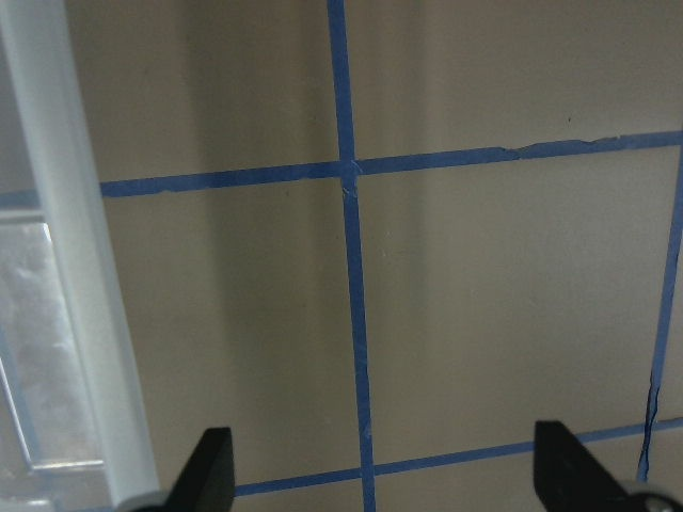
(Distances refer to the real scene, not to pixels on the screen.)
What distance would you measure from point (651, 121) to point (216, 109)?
0.945 ft

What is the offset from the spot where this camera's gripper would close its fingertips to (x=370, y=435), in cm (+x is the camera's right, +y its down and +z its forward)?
(0.9, 8.1, 22.3)

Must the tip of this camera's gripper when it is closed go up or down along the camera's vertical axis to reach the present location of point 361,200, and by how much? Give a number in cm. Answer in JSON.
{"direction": "up", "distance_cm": 9.5}

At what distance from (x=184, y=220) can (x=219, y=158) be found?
0.150ft

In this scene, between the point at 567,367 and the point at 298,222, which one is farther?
the point at 567,367

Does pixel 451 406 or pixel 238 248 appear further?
pixel 451 406

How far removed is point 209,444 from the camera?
134mm

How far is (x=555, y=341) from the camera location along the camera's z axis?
0.378 meters

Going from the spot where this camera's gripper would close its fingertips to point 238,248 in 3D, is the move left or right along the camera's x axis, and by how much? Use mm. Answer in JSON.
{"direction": "left", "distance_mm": 81}

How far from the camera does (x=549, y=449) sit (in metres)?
0.135

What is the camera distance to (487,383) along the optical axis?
38.2 cm

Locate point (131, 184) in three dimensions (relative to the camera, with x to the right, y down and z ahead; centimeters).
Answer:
(-13.0, -4.4, 30.5)

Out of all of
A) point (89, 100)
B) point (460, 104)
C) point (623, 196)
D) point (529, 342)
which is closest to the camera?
point (89, 100)

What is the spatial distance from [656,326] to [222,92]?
0.363m

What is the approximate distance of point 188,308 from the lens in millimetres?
334

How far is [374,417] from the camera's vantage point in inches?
14.90

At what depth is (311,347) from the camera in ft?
1.162

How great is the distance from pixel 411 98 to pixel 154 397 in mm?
268

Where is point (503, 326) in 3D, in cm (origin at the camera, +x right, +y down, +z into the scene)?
(11.8, 5.3, 36.9)

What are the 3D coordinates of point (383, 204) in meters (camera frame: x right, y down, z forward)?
(0.026, -0.034, 0.329)

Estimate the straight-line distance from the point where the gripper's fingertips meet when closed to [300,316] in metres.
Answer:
0.191

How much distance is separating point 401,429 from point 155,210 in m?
0.242

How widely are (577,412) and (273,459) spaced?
246 millimetres

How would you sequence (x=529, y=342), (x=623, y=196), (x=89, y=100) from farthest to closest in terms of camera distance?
(x=529, y=342) > (x=623, y=196) > (x=89, y=100)

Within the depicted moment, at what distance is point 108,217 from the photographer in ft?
1.016

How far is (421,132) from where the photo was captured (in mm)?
318
